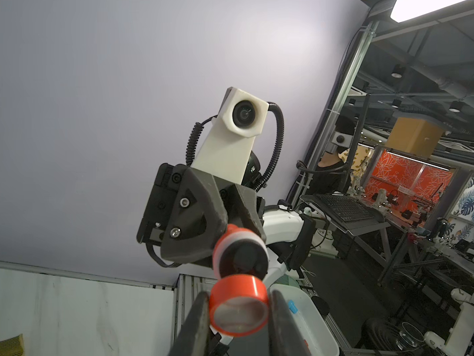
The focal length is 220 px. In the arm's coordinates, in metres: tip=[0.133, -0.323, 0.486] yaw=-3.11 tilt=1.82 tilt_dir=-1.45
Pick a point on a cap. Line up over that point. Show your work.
Cap: at (237, 312)
Where the gripper would land: (241, 303)
Error right in the image ~ -0.002 m
Error up in the image ~ -0.009 m
Image right, in the arm's axes = (cos(yaw), sin(yaw)) = (cos(-3.11), sin(-3.11)) = (-1.000, -0.032)
Image up, in the arm's axes = (-sin(yaw), cos(yaw)) = (0.032, -1.000)
Move = error right * image right + error up * image up = -0.002 * (-1.000, -0.032) + (-0.009) * (0.032, -1.000) = (0.002, 0.009) m
Target = tip + move = (0.133, -0.323) + (0.002, 0.009) = (0.135, -0.314) m
Length of the move = sqrt(0.002**2 + 0.009**2) = 0.009 m
Lined up before the move (within 0.02 m)? 0.009 < 0.02, so yes
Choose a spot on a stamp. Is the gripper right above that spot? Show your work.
Stamp: at (239, 253)
Where the gripper would land: (241, 303)
Error right in the image ~ -0.006 m
Error up in the image ~ 0.011 m
Image right, in the arm's axes = (cos(yaw), sin(yaw)) = (cos(-3.11), sin(-3.11)) = (-1.000, -0.032)
Image up, in the arm's axes = (-sin(yaw), cos(yaw)) = (0.032, -1.000)
Move = error right * image right + error up * image up = -0.006 * (-1.000, -0.032) + 0.011 * (0.032, -1.000) = (0.006, -0.011) m
Target = tip + move = (0.133, -0.323) + (0.006, -0.011) = (0.139, -0.334) m
Length of the move = sqrt(0.006**2 + (-0.011)**2) = 0.013 m
Lined up (within 0.02 m)? 0.013 < 0.02, so yes
